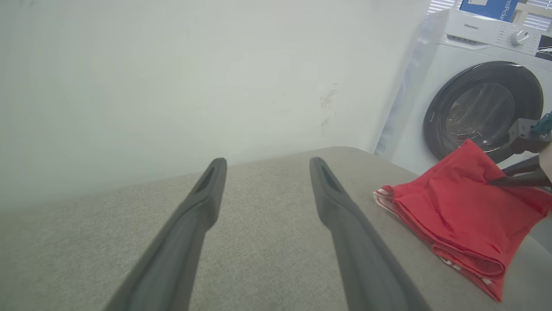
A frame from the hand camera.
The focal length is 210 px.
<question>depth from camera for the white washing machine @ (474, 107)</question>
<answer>Measured from the camera, the white washing machine @ (474, 107) is 94.7 centimetres away.</answer>
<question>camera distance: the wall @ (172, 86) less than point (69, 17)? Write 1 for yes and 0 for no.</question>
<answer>0</answer>
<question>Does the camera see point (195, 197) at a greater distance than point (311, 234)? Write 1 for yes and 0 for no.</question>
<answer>0</answer>
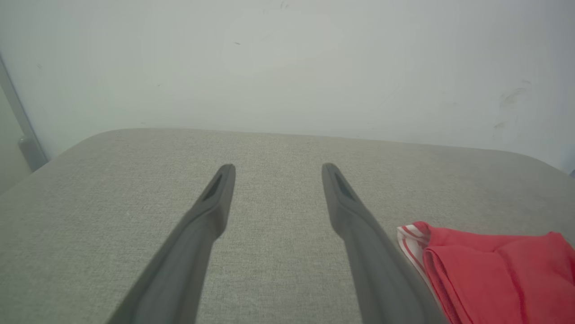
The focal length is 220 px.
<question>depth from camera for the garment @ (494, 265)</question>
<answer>Measured from the camera, the garment @ (494, 265) is 21.5 centimetres away.</answer>
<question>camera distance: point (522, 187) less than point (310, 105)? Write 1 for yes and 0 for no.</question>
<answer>1</answer>
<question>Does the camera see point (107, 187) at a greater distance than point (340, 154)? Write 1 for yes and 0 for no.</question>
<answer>0</answer>
